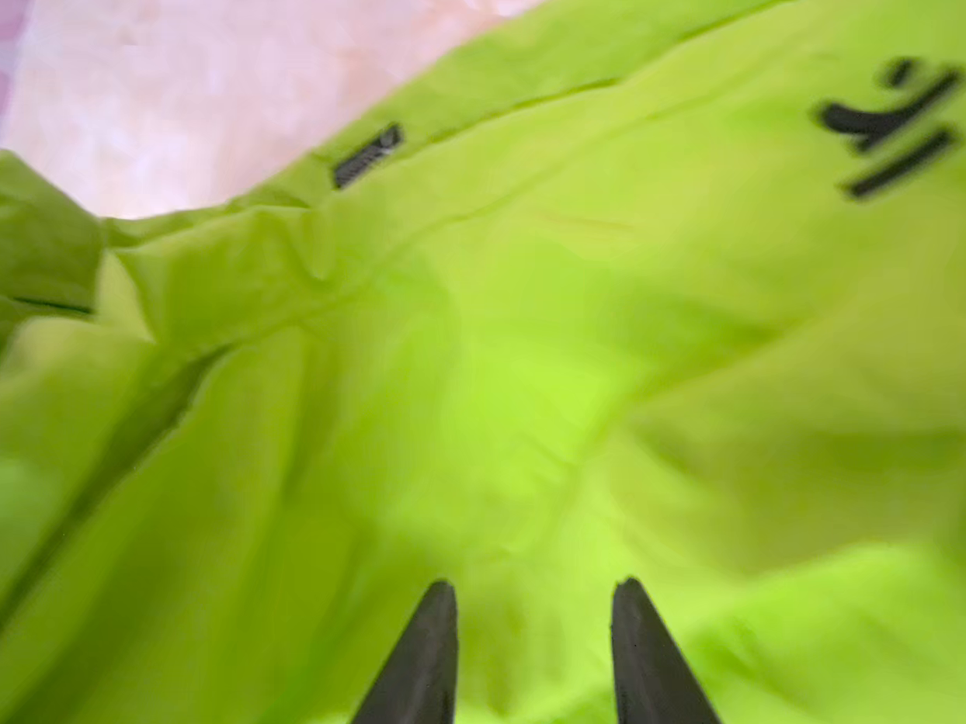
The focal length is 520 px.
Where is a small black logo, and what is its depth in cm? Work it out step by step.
Pixel: (392, 135)
Endpoints: (334, 181), (401, 130)
Span in pixels = sqrt((401 - 334)**2 + (181 - 130)**2) = 84 px
True span ~ 3.6 cm
Distance = focal length * true span / span in pixels = 520 * 3.6 / 84 = 22.3 cm
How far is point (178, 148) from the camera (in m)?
0.283
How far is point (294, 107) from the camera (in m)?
0.245
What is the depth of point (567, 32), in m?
0.185
